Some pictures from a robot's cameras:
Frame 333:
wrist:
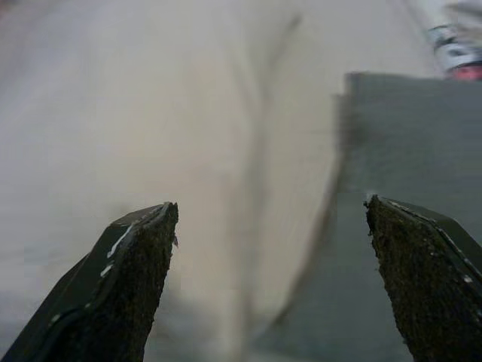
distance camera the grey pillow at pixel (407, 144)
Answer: 31.4 cm
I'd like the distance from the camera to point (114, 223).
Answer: 8.4 cm
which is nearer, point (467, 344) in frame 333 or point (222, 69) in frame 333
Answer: point (467, 344) in frame 333
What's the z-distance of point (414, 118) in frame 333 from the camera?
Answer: 33.4 cm
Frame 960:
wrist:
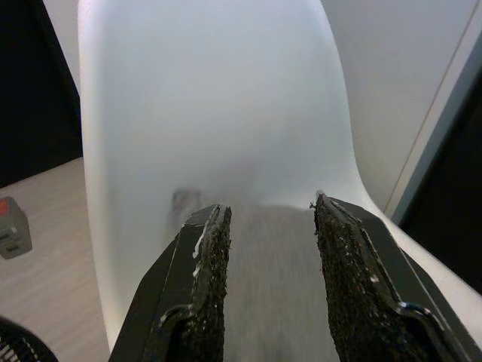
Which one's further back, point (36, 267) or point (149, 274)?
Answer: point (36, 267)
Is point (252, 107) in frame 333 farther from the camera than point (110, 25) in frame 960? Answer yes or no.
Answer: yes
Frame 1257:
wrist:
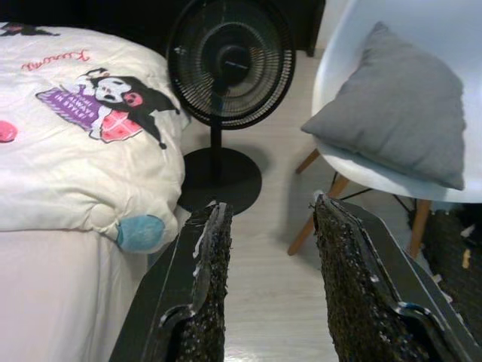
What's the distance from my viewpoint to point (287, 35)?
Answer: 76.9 cm
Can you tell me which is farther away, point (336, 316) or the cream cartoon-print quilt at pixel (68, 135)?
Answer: the cream cartoon-print quilt at pixel (68, 135)
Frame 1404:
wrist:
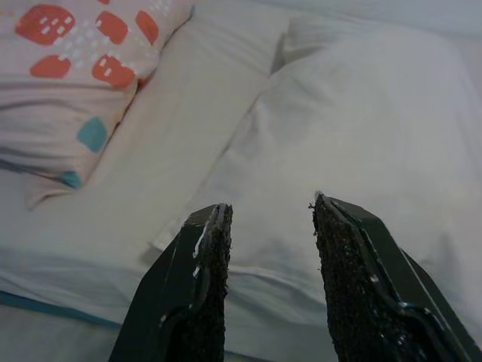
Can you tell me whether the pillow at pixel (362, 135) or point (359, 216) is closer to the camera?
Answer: point (359, 216)
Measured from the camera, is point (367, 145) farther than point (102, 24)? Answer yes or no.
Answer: no
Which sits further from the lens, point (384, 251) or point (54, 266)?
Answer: point (54, 266)
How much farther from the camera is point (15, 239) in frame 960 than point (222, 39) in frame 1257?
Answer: 29.6 cm
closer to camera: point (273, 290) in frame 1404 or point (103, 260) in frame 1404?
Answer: point (273, 290) in frame 1404
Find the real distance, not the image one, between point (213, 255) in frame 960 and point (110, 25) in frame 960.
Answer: 24.8 cm
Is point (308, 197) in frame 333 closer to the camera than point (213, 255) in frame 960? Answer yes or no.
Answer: no
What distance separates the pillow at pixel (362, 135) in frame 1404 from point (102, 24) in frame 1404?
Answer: 48.1 cm
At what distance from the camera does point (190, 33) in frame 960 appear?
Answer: 30.0 cm
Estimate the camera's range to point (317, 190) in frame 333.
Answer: 40.0 cm
